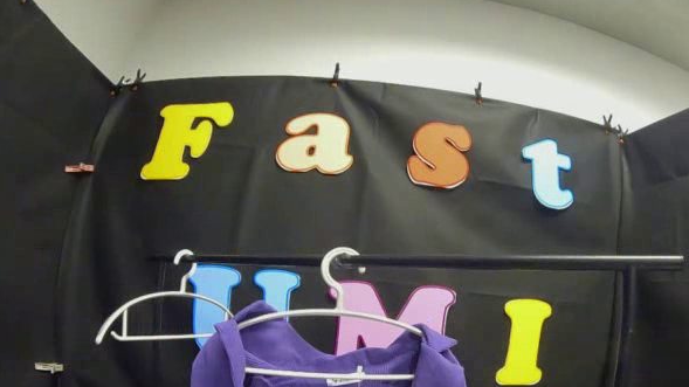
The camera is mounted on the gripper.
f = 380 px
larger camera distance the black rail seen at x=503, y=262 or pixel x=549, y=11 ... pixel x=549, y=11
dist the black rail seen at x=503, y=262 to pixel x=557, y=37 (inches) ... 76.7
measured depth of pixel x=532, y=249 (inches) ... 39.7
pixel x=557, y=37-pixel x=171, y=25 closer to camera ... pixel x=171, y=25
